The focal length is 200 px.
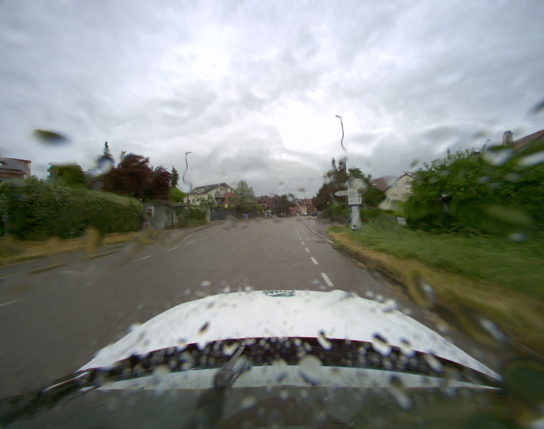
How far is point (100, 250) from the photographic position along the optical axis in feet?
27.8

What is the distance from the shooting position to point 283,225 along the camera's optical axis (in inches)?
1088

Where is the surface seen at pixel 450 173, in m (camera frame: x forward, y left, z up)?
(8.85, -7.61, 1.71)

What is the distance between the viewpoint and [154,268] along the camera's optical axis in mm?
6037

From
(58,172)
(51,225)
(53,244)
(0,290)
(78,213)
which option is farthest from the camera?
(58,172)

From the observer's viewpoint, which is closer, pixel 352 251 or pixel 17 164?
pixel 352 251

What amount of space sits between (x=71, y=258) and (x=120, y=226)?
28.3 feet

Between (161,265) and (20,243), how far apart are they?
8.17m

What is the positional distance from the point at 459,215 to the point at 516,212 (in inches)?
77.9

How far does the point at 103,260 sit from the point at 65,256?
1643 millimetres

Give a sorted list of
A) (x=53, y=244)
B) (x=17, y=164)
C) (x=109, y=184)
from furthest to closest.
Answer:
(x=17, y=164) → (x=109, y=184) → (x=53, y=244)

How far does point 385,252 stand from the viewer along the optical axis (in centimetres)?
647

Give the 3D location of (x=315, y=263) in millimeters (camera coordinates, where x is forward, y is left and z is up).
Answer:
(6267, -1213, -1532)

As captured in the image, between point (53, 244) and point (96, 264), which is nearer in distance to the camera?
point (96, 264)

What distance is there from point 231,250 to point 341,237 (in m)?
5.69

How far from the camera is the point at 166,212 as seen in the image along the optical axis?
21.1 meters

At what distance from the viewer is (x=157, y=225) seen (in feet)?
64.7

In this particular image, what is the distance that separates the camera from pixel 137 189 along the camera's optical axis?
1688 cm

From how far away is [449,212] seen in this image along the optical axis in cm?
892

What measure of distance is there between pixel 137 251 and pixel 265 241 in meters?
6.04

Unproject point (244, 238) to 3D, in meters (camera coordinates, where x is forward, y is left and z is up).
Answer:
(12.97, 1.99, -1.61)

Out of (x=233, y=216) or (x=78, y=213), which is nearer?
(x=78, y=213)

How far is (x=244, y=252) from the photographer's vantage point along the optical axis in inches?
325
